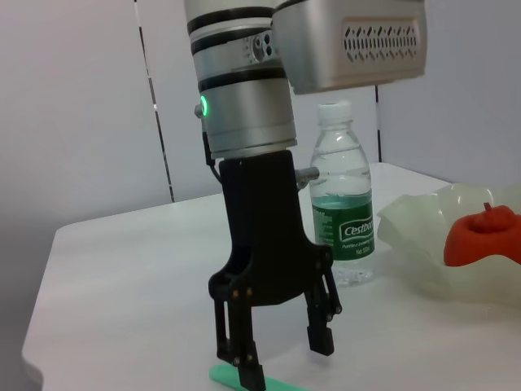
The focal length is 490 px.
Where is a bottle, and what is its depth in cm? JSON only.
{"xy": [343, 195], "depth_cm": 47.3}
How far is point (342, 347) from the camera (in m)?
0.403
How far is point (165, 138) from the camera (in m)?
0.879
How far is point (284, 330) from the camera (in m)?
0.437
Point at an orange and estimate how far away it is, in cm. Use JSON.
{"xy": [483, 235], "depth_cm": 44.7}
